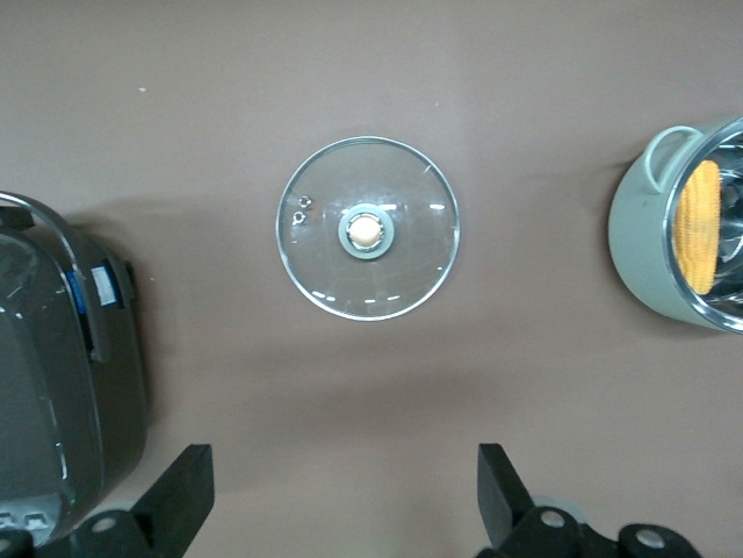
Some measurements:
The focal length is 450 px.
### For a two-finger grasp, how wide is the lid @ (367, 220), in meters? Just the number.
0.239

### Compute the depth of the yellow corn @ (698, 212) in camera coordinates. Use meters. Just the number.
0.514

